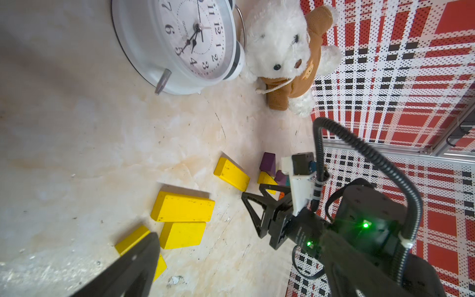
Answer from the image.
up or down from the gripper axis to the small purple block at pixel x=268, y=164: down
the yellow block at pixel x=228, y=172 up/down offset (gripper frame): down: 73 mm
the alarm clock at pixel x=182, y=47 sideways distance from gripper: left: 53 mm
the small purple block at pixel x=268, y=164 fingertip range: 299 mm
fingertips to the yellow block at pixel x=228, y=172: 184 mm
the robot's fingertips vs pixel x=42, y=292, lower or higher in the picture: higher
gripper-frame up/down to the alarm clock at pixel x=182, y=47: up: 95 mm
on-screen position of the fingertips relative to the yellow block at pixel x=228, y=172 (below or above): below
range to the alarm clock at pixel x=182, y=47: 154 mm
